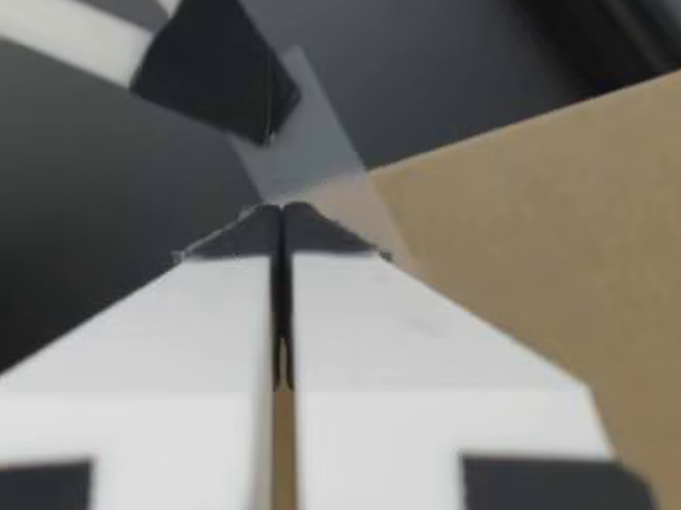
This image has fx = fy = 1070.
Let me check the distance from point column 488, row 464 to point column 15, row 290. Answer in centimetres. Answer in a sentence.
The direct distance between point column 488, row 464 and point column 15, row 290 works out to 25.8 cm.

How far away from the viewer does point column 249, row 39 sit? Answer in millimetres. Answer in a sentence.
The distance from the camera to point column 249, row 39 is 171 mm.

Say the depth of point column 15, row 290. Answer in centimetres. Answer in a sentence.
The range from the camera to point column 15, row 290 is 29.9 cm.

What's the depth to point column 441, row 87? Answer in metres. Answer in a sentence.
Seen from the camera, point column 441, row 87 lies at a depth of 0.365 m.

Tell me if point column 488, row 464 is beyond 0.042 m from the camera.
yes

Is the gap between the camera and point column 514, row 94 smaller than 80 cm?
yes

